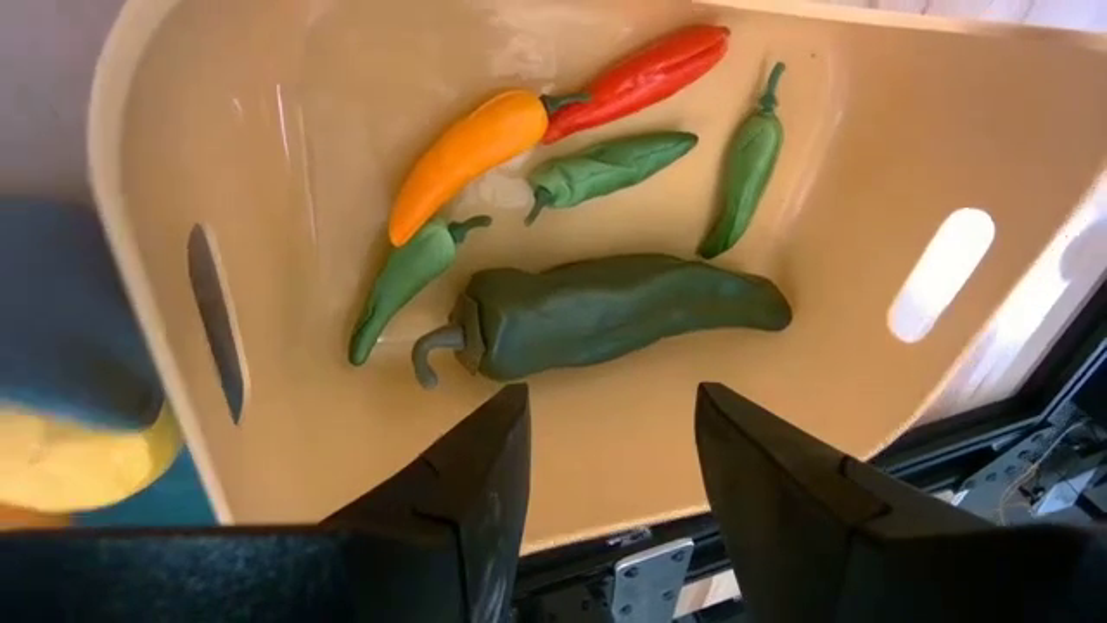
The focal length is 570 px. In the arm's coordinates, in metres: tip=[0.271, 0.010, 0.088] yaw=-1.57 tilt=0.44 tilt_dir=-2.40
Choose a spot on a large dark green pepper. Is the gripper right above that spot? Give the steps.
Large dark green pepper: at (604, 319)
Going straight down, the gripper lands at: (509, 205)
Offset right in the image ~ 0.023 m
Offset up in the image ~ -0.030 m
Image right, in the arm's axes = (cos(yaw), sin(yaw)) = (cos(-1.57), sin(-1.57)) = (0.001, -1.000)
Image up, in the arm's axes = (-sin(yaw), cos(yaw)) = (1.000, 0.001)
Move = offset right * image right + offset up * image up = 0.023 * (0.001, -1.000) + (-0.030) * (1.000, 0.001) = (-0.030, -0.023) m
Goal = tip + move = (0.271, 0.010) + (-0.030, -0.023) = (0.241, -0.013) m
Length of the move = sqrt((-0.030)**2 + (-0.023)**2) = 0.038 m
Lined up (within 0.02 m)? 0.038 >= 0.02, so no
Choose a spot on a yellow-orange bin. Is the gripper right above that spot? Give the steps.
Yellow-orange bin: at (206, 156)
Going straight down, the gripper lands at: (509, 205)
Offset right in the image ~ -0.064 m
Offset up in the image ~ 0.043 m
Image right, in the arm's axes = (cos(yaw), sin(yaw)) = (cos(-1.57), sin(-1.57)) = (0.001, -1.000)
Image up, in the arm's axes = (-sin(yaw), cos(yaw)) = (1.000, 0.001)
Move = offset right * image right + offset up * image up = -0.064 * (0.001, -1.000) + 0.043 * (1.000, 0.001) = (0.043, 0.064) m
Goal = tip + move = (0.271, 0.010) + (0.043, 0.064) = (0.314, 0.074) m
Length of the move = sqrt(0.043**2 + 0.064**2) = 0.077 m
Lined up (within 0.02 m)? 0.077 >= 0.02, so no
